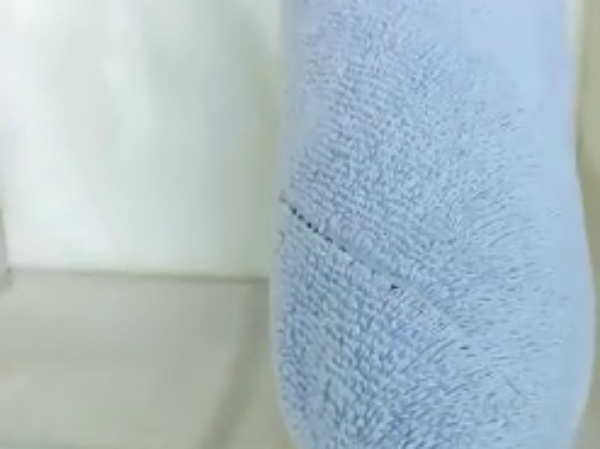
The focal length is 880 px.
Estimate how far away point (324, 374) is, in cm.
13.3
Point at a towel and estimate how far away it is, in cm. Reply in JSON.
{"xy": [431, 287], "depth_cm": 13.2}
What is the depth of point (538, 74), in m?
0.155
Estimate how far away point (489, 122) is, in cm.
14.5
